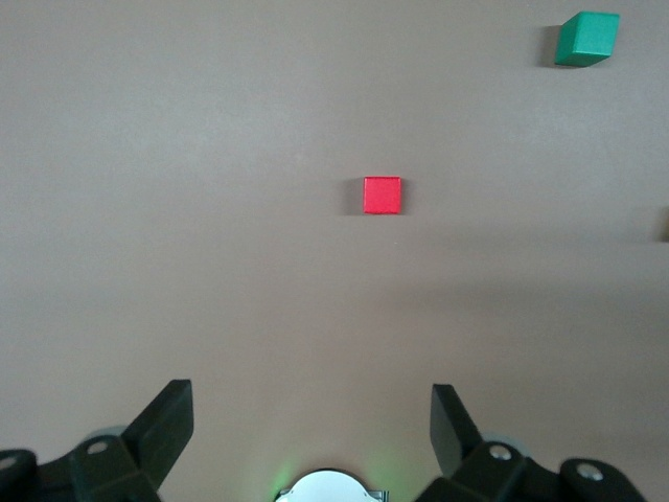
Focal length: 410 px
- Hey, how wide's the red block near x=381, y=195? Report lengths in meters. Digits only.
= 0.054
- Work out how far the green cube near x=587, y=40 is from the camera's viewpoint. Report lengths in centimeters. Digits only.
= 50.3
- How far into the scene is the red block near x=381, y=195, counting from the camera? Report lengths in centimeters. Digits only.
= 55.6
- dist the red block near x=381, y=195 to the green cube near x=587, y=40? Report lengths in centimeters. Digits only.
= 32.0
